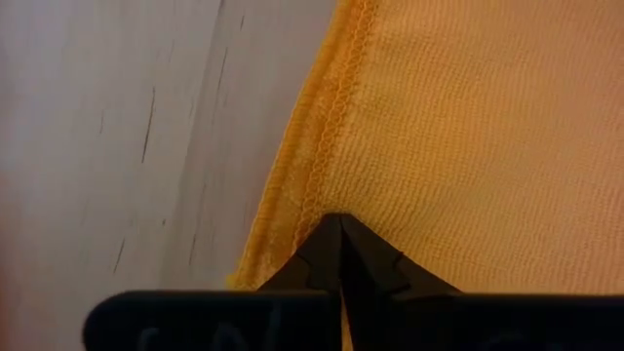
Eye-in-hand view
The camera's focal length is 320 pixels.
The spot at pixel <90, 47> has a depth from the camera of 3.5 inches.
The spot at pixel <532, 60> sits 4.0 inches from the camera.
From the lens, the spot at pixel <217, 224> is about 3.6 inches away.
